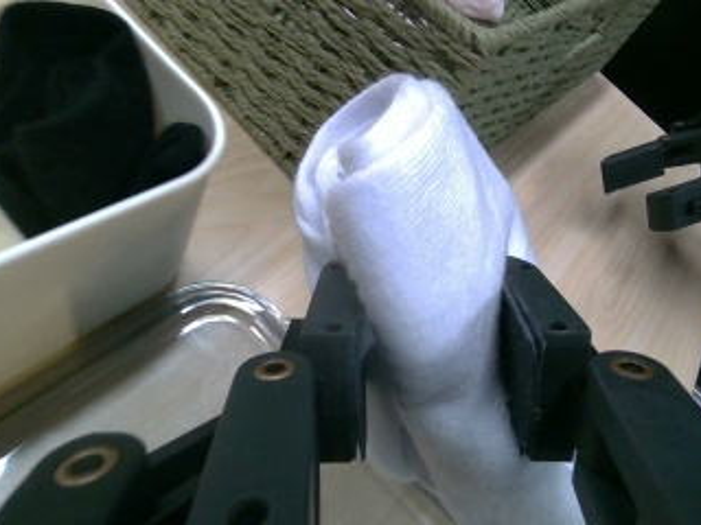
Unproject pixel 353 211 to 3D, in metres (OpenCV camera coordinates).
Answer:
(0.001, -0.008, 0.077)

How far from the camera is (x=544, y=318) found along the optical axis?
0.237ft

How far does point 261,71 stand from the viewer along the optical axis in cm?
22.3

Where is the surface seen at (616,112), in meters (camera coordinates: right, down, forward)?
(0.254, -0.143, 0.435)

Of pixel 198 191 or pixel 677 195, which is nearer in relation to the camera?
pixel 198 191

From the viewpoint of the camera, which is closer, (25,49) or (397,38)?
(25,49)

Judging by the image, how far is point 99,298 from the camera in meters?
0.16

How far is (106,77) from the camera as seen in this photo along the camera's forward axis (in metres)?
0.14

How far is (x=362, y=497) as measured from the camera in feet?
0.59

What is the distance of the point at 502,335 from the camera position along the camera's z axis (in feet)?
0.28

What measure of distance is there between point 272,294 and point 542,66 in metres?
0.18

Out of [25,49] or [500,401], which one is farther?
[25,49]

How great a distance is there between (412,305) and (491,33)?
0.11m

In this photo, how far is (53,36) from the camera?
0.14 m

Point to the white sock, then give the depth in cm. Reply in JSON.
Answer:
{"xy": [410, 250], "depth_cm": 7.8}

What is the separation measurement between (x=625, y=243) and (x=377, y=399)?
0.31 meters

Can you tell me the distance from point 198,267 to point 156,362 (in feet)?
0.14

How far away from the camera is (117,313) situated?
179 mm
